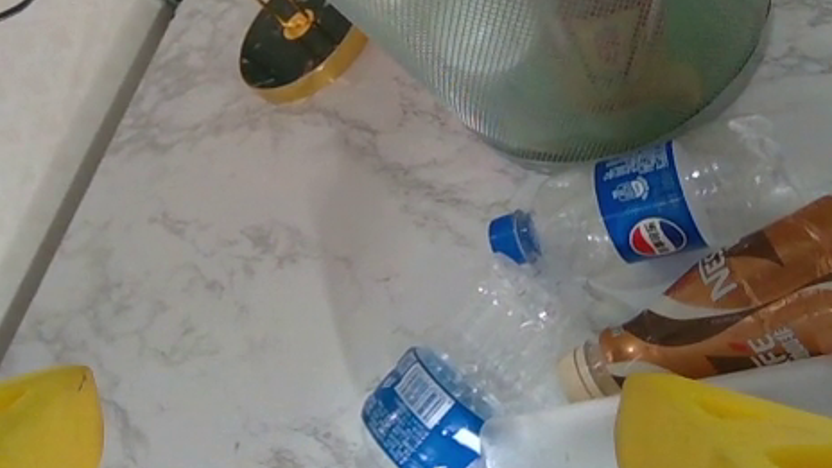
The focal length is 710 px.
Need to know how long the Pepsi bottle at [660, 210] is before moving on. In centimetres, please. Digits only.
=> 14.9
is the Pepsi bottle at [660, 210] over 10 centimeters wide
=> no
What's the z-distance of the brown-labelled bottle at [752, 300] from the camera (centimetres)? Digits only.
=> 29.8
